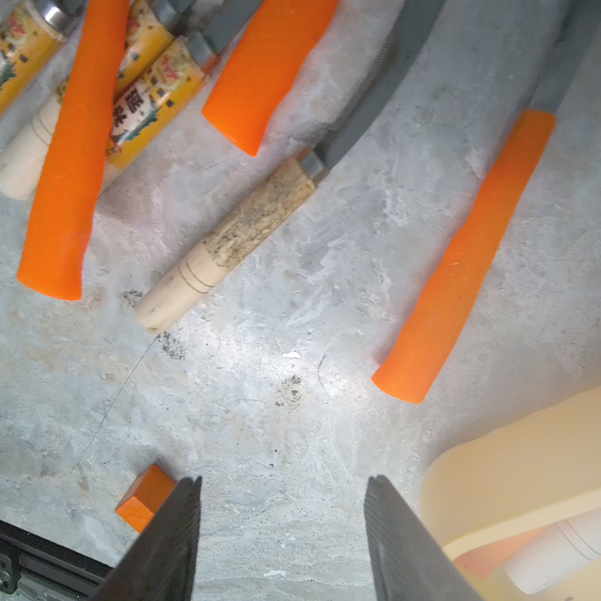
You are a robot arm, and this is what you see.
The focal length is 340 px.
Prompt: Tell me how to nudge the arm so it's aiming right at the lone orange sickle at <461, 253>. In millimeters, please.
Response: 88 millimetres to the right and 33 millimetres up should do it.

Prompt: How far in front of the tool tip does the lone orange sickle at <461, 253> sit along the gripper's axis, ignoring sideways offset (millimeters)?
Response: I'd say 96 millimetres.

